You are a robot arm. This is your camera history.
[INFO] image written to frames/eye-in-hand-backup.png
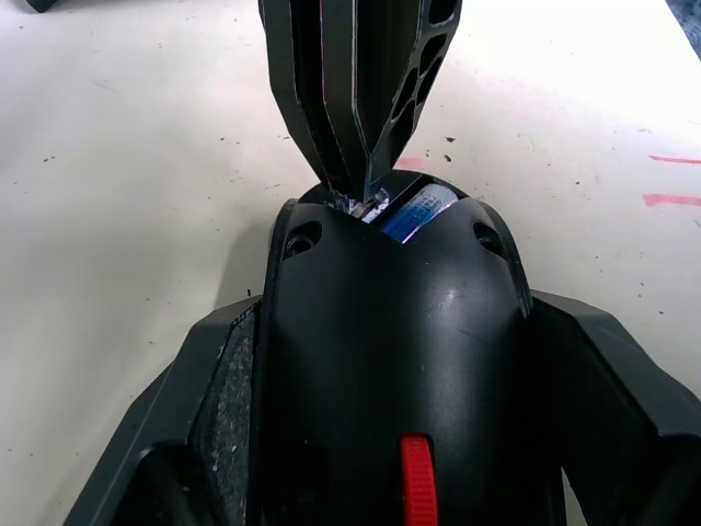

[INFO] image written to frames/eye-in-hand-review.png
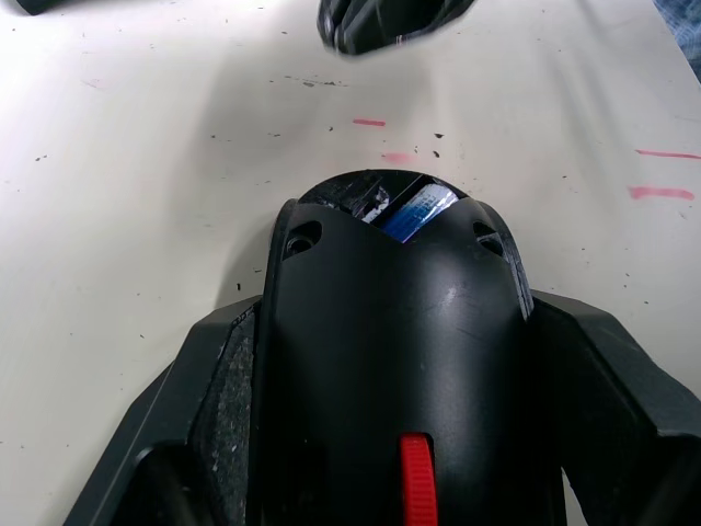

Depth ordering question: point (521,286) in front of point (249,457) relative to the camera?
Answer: Nope
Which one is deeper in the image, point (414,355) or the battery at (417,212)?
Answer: battery at (417,212)
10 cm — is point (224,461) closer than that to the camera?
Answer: Yep
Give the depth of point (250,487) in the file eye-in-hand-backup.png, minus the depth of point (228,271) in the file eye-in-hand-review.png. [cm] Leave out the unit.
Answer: -5.3
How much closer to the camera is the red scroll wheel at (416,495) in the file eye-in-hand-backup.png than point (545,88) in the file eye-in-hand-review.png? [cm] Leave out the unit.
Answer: 11.3
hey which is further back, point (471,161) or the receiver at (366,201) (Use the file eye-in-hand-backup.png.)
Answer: point (471,161)
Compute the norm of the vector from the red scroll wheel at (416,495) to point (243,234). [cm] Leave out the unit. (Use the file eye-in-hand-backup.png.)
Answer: 9.0
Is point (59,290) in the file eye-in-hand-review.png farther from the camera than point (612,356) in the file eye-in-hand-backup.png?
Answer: Yep
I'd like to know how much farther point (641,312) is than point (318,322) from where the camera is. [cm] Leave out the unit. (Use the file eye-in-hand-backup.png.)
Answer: 3.9
